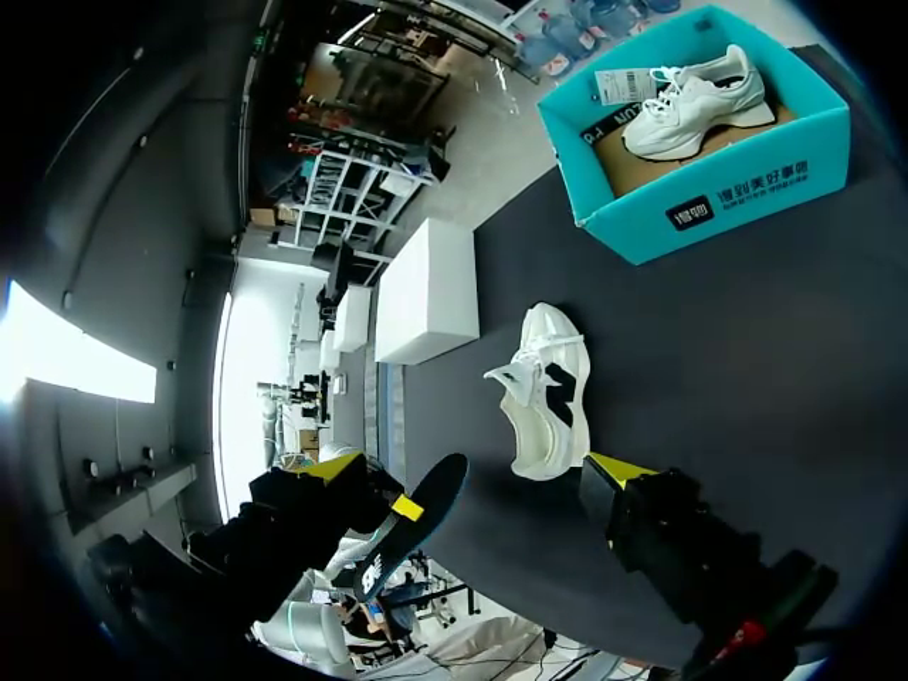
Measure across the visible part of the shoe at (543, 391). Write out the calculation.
Real span ~ 14.6 cm
Edge pixels: (499, 404), (588, 378)
Apparent span = sqrt((588 - 499)**2 + (404 - 378)**2) = 93 px
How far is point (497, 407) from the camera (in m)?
0.630
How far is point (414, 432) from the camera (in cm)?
95.7
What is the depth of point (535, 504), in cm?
50.6
